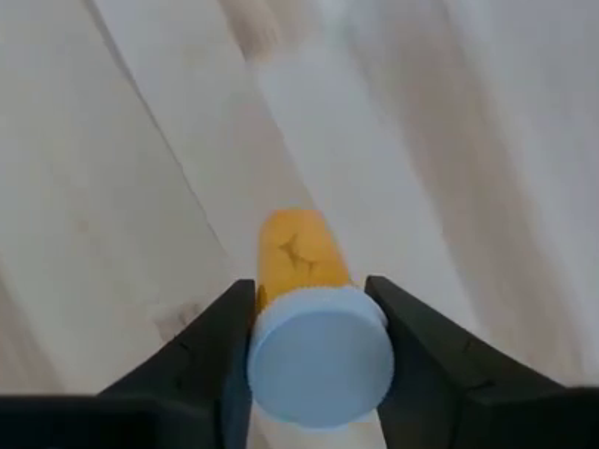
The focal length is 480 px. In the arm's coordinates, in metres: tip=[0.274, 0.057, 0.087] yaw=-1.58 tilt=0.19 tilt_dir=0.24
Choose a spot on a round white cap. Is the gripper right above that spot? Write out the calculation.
Round white cap: pixel (309, 337)
Where the gripper would land: (306, 299)
Error right in the picture ≈ -0.001 m
Error up in the picture ≈ 0.003 m
Picture right, in the arm's axes = (cos(yaw), sin(yaw)) = (cos(-1.58), sin(-1.58)) = (-0.009, -1.000)
Picture up, in the arm's axes = (-sin(yaw), cos(yaw)) = (1.000, -0.009)
Move = error right × picture right + error up × picture up = -0.001 × (-0.009, -1.000) + 0.003 × (1.000, -0.009) = (0.003, 0.001) m
New position = tip + move = (0.274, 0.057) + (0.003, 0.001) = (0.277, 0.058) m
Distance to move = √(0.003² + 0.001²) = 0.003 m
Lined up (within 0.02 m)? 0.003 < 0.02, so yes
